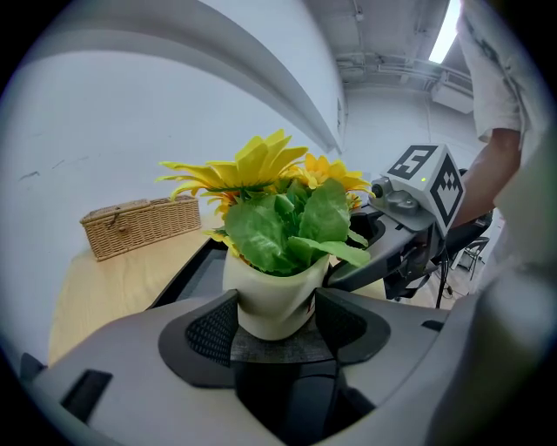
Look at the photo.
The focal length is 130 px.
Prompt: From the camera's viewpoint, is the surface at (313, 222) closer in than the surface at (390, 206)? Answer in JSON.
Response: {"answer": true}

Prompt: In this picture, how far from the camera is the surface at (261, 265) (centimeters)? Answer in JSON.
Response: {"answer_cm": 8.2}

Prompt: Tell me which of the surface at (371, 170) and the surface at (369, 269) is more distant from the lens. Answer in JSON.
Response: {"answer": "surface at (371, 170)"}

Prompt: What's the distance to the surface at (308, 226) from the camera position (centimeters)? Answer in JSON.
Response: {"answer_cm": 8.8}

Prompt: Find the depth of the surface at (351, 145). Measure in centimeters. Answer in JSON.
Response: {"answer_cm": 224.9}

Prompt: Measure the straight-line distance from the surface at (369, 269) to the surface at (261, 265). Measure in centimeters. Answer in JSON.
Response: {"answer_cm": 8.8}

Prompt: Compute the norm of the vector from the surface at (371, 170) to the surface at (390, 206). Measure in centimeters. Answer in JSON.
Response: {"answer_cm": 289.6}

